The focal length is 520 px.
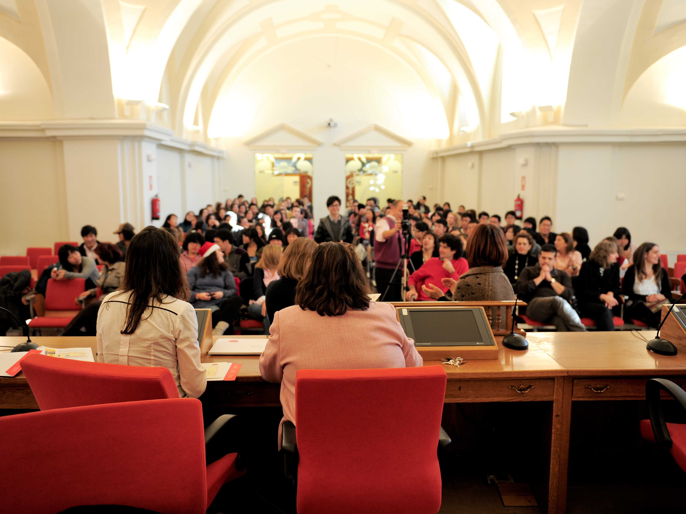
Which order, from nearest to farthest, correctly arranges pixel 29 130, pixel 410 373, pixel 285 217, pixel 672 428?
1. pixel 410 373
2. pixel 672 428
3. pixel 29 130
4. pixel 285 217

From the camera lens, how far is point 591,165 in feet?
34.8

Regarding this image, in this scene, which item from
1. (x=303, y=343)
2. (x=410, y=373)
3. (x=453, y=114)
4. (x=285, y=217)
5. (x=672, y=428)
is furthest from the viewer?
(x=453, y=114)

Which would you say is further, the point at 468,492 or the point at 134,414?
the point at 468,492

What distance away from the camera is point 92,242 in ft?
24.1

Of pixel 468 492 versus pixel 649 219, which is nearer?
pixel 468 492

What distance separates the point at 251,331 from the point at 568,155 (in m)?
7.69

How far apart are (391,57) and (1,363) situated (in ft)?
60.0

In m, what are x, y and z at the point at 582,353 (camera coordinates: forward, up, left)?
(3.22, -0.60, -1.48)

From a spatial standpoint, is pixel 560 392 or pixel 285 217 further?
pixel 285 217

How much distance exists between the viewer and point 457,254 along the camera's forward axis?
5516mm

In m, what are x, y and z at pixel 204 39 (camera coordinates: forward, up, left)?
(12.75, 5.36, 3.41)

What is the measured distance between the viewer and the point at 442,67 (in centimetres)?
1767

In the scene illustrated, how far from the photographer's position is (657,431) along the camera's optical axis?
8.84ft

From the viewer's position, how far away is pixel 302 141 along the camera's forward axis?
1970 cm

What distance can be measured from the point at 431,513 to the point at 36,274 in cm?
735

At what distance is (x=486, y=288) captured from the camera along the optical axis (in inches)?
155

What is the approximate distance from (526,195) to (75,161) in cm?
910

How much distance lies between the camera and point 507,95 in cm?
1316

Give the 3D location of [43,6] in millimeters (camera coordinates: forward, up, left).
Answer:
(8803, 4282, 5109)

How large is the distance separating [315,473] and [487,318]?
1886 mm

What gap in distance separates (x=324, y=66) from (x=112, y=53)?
1117 cm

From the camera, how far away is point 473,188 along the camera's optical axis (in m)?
15.8
